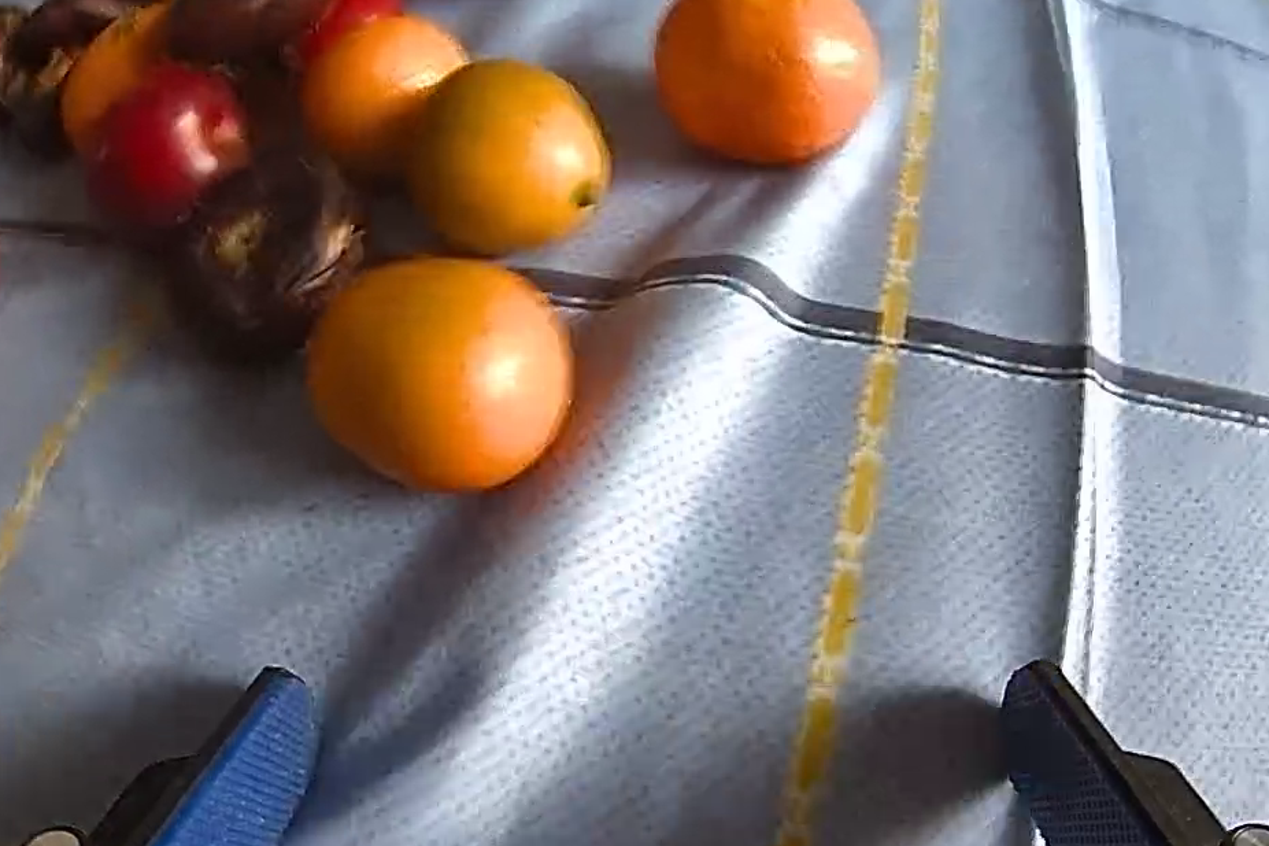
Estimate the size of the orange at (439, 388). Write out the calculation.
Physical span ≈ 3.4 cm
Endpoints: (439, 258), (439, 490)
Apparent span = 490 − 258 = 232 px
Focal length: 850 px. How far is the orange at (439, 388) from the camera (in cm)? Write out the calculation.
Depth = focal length × physical span / apparent span = 850 × 3.4 / 232 = 12.5 cm
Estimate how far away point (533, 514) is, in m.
0.129
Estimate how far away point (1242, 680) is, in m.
0.111
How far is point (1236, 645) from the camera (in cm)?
11.5
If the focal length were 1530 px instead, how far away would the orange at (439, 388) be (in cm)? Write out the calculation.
Depth = focal length × physical span / apparent span = 1530 × 3.4 / 232 = 22.4 cm
